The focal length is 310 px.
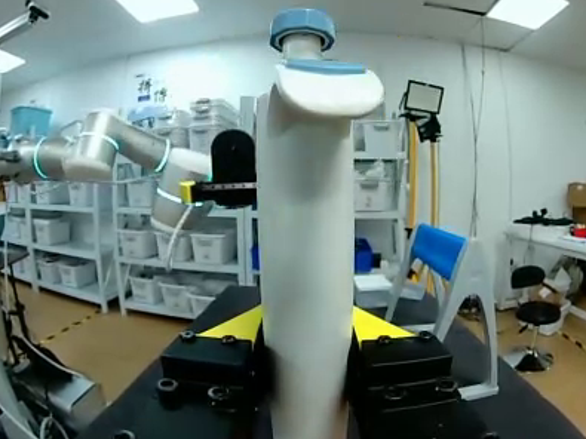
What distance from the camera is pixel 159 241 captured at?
2366 mm

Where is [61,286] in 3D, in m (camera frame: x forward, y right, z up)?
(2.545, -2.402, -0.748)

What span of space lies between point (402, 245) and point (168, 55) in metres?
2.959

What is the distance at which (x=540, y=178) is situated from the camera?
2.480 meters

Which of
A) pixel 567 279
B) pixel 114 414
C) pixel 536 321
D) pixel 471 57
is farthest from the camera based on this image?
pixel 471 57

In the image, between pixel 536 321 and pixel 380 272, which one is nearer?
pixel 536 321

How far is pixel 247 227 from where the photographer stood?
2260 millimetres

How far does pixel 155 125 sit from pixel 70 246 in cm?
159.9

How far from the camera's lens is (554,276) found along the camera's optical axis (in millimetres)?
2330

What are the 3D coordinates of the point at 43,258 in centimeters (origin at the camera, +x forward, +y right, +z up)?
(269.8, -282.6, -50.8)

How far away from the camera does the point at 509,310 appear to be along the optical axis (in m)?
2.312

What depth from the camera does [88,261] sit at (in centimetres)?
277.7

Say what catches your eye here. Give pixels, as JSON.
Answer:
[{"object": "pipette", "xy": [307, 294]}]

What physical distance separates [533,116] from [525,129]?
0.679 feet

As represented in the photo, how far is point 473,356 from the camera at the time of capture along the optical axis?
0.516 m

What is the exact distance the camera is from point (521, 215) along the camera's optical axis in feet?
8.319

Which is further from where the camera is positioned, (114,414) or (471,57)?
(471,57)

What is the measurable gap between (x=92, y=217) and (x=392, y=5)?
11.679 feet
